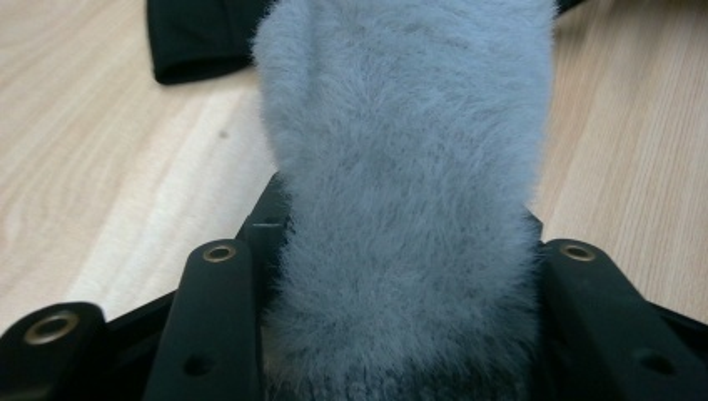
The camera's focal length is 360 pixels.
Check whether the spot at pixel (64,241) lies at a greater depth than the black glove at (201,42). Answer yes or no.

no

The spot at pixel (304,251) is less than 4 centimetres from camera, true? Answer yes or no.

no

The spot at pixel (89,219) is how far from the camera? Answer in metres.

Estimated at 0.149 metres.

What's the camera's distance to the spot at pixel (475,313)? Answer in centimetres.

The camera is 7.2 centimetres from the spot at pixel (475,313).

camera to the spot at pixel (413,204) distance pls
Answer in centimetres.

Close to 7.8 centimetres.

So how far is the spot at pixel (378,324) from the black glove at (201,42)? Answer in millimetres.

It's about 161 millimetres.

